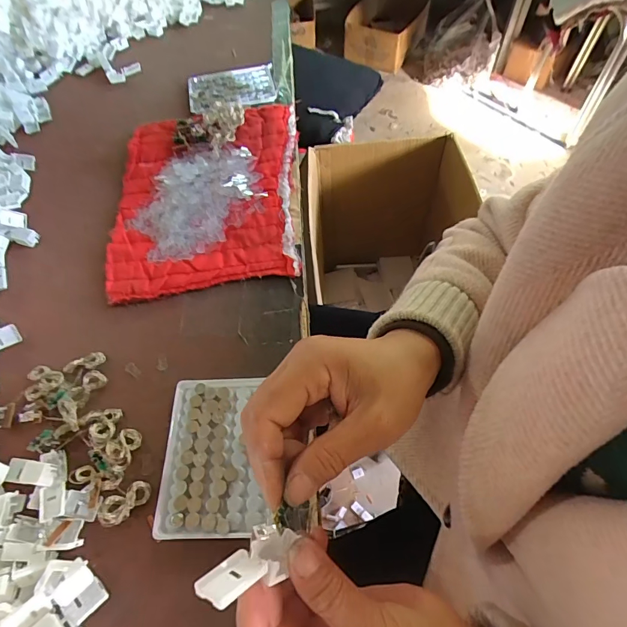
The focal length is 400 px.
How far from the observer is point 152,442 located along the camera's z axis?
35.5 cm

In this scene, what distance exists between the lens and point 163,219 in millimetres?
478

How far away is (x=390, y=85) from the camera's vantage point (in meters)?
1.855

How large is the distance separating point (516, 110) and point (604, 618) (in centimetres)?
195.5

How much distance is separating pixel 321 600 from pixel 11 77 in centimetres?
86.2

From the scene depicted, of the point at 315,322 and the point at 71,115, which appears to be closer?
the point at 315,322

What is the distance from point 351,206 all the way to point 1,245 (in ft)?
2.473

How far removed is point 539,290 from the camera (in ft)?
0.730

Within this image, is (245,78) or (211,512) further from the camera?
(245,78)

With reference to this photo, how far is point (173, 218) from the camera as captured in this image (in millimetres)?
476

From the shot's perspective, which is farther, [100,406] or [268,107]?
[268,107]

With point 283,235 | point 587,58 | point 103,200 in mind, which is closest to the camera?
point 283,235

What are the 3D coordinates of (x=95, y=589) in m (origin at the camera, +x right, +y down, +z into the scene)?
(-0.162, 0.205, 0.297)

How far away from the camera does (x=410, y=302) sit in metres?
0.282

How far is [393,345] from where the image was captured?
0.240m

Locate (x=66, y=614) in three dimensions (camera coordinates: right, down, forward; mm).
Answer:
(-176, 215, 285)

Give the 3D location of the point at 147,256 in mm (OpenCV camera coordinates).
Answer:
(-189, -65, 455)

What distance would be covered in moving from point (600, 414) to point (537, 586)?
4.42 inches

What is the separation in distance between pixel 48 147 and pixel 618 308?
72.0 centimetres

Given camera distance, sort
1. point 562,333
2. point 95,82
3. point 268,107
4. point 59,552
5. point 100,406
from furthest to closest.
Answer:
point 95,82 > point 268,107 > point 100,406 > point 59,552 > point 562,333

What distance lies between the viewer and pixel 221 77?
2.075ft

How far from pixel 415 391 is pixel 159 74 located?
2.416 feet

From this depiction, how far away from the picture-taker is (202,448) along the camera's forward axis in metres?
0.342
